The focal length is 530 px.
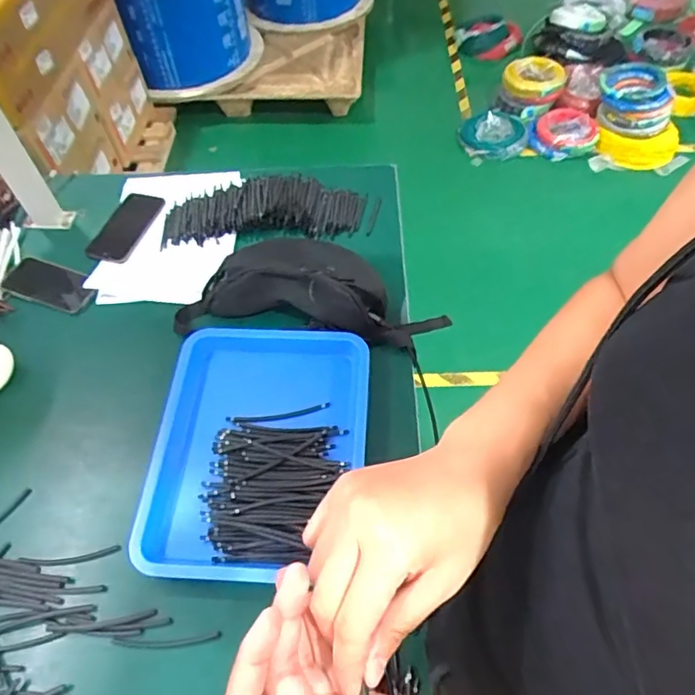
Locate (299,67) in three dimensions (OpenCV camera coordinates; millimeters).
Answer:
(-197, -1163, 2203)

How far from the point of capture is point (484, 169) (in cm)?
209.4

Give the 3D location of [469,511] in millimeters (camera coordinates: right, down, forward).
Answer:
(64, 86, 276)

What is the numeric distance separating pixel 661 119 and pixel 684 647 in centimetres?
240.4

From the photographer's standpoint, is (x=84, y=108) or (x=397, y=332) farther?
(x=84, y=108)

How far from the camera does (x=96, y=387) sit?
0.748 metres

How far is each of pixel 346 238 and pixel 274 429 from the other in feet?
1.182

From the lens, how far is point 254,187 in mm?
932

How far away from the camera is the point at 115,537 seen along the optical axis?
642mm

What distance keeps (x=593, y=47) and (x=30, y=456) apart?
270.7cm

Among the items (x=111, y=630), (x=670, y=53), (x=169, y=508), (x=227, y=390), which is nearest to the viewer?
(x=111, y=630)

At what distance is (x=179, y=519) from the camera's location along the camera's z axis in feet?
2.111

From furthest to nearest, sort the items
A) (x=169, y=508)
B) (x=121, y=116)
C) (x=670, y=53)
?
(x=670, y=53) > (x=121, y=116) > (x=169, y=508)

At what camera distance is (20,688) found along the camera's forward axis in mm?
557

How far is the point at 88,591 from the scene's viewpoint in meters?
0.610

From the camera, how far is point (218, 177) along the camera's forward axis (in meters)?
0.959

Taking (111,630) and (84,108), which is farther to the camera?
(84,108)

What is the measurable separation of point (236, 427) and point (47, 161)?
1214 millimetres

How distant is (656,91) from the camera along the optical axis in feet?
6.698

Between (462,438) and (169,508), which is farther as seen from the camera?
(169,508)

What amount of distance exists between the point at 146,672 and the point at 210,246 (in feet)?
2.005

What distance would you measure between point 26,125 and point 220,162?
3.490 feet

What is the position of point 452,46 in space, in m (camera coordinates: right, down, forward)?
(0.496, -1.415, 2.495)
